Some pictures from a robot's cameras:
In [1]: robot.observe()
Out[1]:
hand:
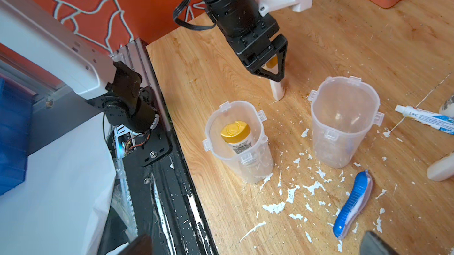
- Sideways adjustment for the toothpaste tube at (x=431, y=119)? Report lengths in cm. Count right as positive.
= 28.9
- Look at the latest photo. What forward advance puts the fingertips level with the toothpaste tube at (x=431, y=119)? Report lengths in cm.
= 26.2
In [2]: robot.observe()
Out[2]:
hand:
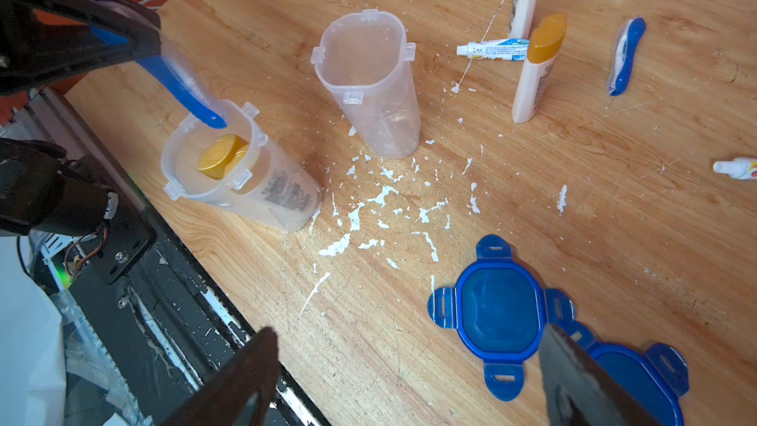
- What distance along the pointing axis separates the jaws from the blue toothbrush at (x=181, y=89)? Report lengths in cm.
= 16.1
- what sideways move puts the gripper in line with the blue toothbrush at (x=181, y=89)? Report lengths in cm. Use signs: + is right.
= -17.0
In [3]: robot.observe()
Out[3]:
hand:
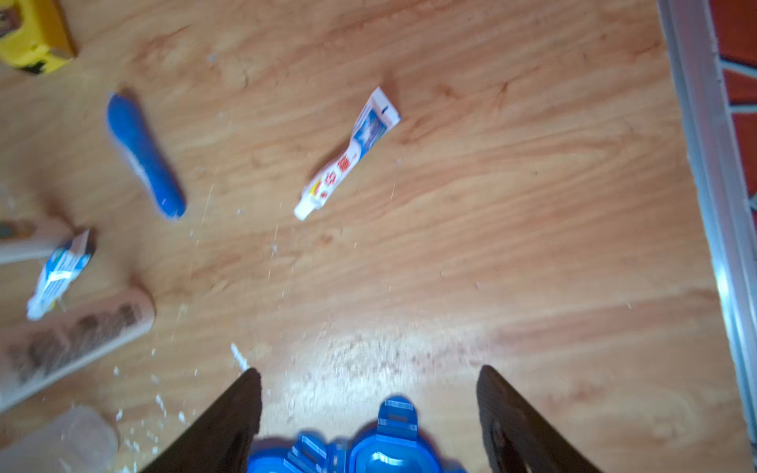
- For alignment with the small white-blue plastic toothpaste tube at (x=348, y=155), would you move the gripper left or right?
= left
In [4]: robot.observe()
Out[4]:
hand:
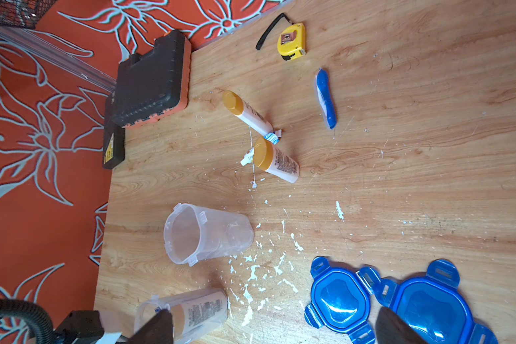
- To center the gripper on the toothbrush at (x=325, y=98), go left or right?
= right
